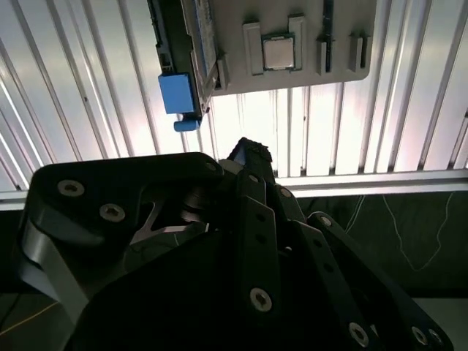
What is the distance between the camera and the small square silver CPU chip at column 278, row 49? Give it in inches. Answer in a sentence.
In camera coordinates, the small square silver CPU chip at column 278, row 49 has a depth of 12.3 inches.

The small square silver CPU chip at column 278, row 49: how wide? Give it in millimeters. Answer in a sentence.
The small square silver CPU chip at column 278, row 49 measures 32 millimeters across.

